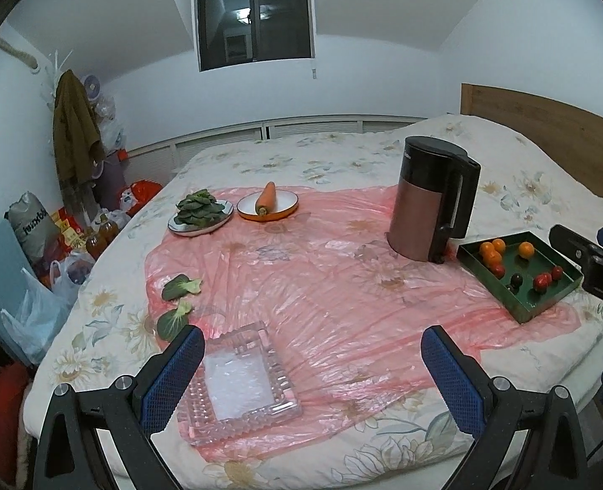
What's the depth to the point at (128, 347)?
33.0 cm

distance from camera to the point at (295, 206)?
68.7 cm

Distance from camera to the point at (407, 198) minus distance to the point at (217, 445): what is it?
25.5 cm

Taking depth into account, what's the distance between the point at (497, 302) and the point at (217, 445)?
47.5 cm

